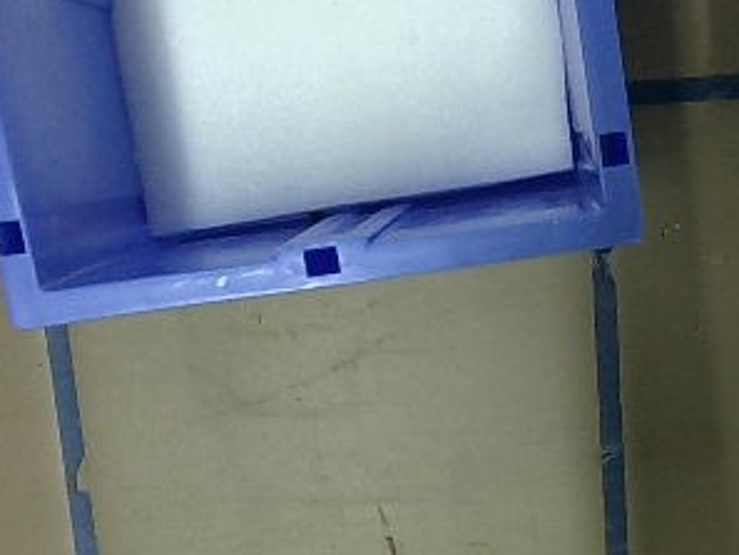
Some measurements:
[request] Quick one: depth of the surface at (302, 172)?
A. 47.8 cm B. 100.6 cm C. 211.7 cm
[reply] A.
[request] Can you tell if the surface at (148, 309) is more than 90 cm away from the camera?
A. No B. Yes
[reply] A.
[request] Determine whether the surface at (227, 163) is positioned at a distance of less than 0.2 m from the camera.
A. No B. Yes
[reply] A.
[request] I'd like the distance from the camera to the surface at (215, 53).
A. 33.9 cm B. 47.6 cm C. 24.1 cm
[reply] B.
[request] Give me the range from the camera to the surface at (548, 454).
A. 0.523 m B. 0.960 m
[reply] A.
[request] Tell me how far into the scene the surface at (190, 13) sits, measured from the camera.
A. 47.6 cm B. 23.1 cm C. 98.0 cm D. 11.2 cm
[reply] A.
